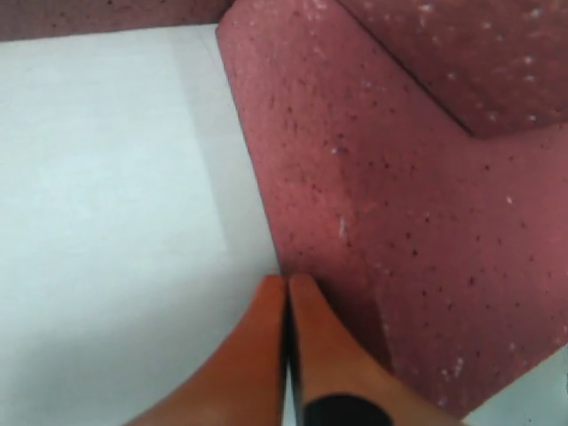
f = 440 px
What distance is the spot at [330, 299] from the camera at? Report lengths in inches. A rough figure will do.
about 4 inches
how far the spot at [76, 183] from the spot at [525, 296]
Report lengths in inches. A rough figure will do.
about 5 inches
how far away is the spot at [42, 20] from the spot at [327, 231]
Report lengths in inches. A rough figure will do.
about 3 inches
